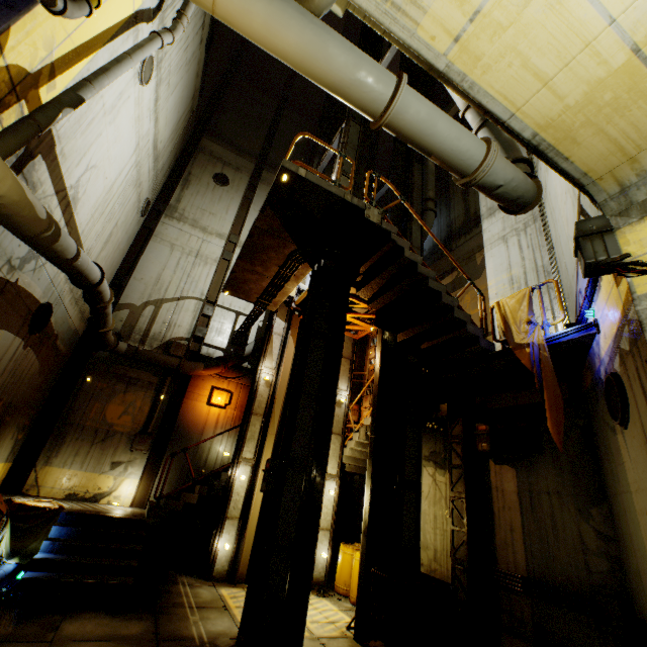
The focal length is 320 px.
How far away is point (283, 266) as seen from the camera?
9398mm

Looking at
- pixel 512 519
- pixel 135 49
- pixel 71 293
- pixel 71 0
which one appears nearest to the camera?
pixel 71 0

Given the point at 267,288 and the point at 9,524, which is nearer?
the point at 9,524

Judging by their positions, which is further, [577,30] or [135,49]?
[135,49]

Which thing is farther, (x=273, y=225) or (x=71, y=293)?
(x=71, y=293)

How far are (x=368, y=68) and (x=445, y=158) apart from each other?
1.41m

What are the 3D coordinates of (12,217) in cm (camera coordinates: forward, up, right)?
(361, 118, -347)

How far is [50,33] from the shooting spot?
483 cm

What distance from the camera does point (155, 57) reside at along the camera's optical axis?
8.80 m

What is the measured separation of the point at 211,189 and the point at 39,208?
13.5 meters

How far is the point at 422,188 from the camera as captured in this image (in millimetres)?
12703

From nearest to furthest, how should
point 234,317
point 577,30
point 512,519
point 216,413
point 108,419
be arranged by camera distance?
point 577,30 → point 512,519 → point 108,419 → point 216,413 → point 234,317

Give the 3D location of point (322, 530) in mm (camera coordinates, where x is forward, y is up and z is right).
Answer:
(10477, -6695, -16)

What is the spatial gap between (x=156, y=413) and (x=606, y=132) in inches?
533

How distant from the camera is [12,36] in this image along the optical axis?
13.9ft

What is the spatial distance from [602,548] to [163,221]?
1735cm

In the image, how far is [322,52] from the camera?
3.38 m

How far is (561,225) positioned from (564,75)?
5010 mm

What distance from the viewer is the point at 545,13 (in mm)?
3260

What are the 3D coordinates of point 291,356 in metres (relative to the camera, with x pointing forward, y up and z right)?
(12.04, -1.22, -1.19)

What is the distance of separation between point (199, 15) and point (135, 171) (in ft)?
19.5

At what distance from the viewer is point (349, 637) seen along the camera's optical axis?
22.0 ft

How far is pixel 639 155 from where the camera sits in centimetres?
430
